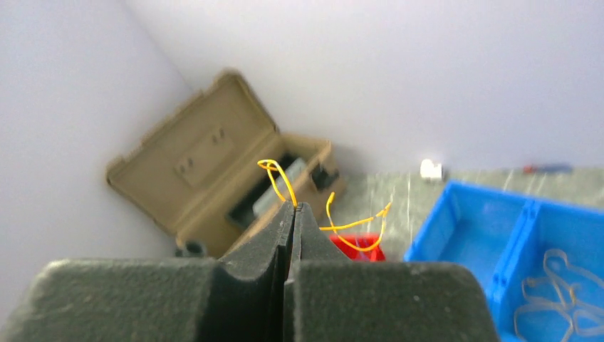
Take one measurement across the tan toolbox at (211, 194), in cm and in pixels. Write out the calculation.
Real size ≈ 43.9 cm
Edge pixels: (175, 237), (273, 122)
Apparent size = √((273 - 175)² + (237 - 122)²) = 151 px
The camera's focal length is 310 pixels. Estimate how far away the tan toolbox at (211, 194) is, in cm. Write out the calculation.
Distance from the camera = focal length × real size / apparent size = 310 × 43.9 / 151 = 90.1 cm
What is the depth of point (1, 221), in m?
0.60
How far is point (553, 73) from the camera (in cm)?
55.0
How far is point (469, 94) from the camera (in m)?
0.64
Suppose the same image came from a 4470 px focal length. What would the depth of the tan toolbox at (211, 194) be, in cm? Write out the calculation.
Distance from the camera = focal length × real size / apparent size = 4470 × 43.9 / 151 = 1299.6 cm
